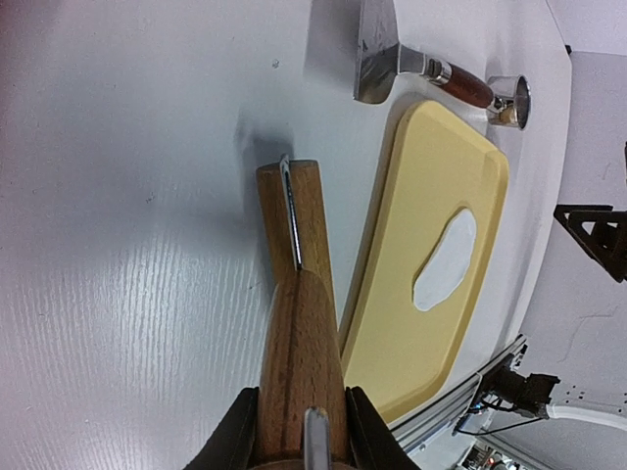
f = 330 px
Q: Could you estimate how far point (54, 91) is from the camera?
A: Around 99 millimeters.
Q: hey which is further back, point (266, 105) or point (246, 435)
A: Point (266, 105), it's more distant.
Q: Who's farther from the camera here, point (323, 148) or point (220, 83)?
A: Point (323, 148), I'd say.
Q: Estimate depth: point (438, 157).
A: I'd say 252 millimeters.
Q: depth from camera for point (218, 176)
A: It's 153 millimeters away.
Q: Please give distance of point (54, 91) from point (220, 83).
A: Roughly 75 millimeters in a straight line.
